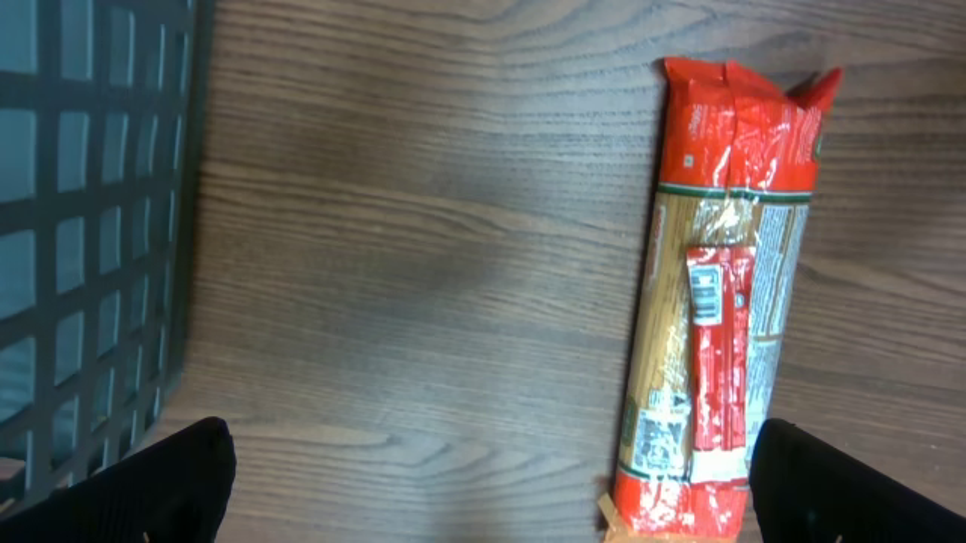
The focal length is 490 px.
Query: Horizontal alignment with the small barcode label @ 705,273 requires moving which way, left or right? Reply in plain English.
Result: Right, as far as I can tell.
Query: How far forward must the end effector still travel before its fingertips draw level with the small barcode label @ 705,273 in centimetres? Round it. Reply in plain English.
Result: 16 cm from the fingertips.
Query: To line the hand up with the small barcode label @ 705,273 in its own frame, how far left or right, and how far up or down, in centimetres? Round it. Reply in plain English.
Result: Shift 12 cm to the right and 4 cm down.
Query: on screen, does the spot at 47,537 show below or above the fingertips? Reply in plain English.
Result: The spot at 47,537 appears below the fingertips in the photo.
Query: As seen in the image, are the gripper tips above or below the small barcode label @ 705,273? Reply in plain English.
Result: The gripper tips appear below the small barcode label @ 705,273 in the image.
